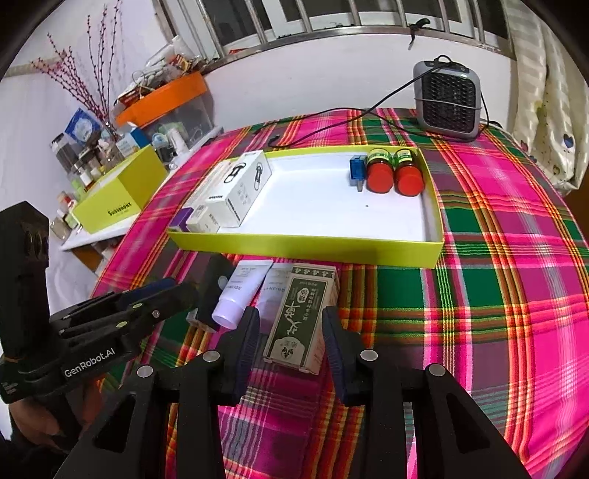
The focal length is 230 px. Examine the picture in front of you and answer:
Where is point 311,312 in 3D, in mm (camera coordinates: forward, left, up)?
(137, -12, -36)

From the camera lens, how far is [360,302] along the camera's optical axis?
0.539 ft

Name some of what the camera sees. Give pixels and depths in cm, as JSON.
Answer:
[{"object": "green box", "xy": [300, 317], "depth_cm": 13.7}]

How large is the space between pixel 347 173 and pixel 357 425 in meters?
0.259

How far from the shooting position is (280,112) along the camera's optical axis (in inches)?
24.73

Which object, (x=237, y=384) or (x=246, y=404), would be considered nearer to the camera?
(x=237, y=384)

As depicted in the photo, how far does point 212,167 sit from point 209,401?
1.414ft

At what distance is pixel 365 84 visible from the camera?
0.507 metres

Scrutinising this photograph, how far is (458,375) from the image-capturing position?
10.7 cm

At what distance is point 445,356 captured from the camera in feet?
0.389

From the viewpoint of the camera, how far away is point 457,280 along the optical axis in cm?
14.8

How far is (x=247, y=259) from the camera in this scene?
0.724 ft

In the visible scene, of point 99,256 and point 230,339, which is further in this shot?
point 99,256

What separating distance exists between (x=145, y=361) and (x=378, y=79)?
31.30 inches

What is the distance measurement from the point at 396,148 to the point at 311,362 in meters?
0.242

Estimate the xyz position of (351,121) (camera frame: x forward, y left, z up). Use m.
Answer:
(0.387, -0.116, 0.262)

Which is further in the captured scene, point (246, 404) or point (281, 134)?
point (281, 134)

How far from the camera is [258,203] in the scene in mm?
271
